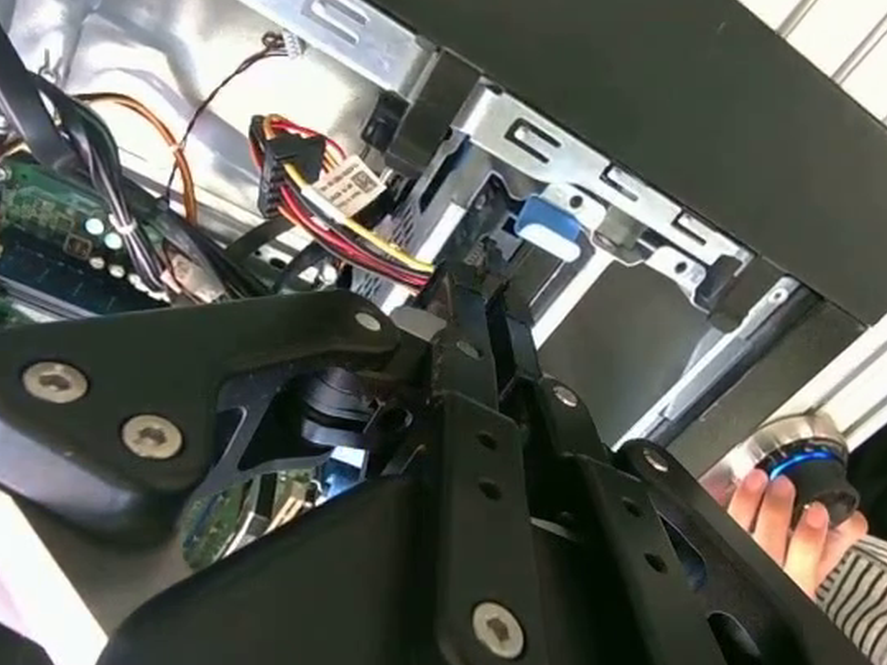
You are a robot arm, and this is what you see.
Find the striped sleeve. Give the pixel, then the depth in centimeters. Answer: (x=877, y=606), 68.7 cm
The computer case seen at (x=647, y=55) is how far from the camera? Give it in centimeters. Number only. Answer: 12.6
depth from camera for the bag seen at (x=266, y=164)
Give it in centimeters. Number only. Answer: not in this picture
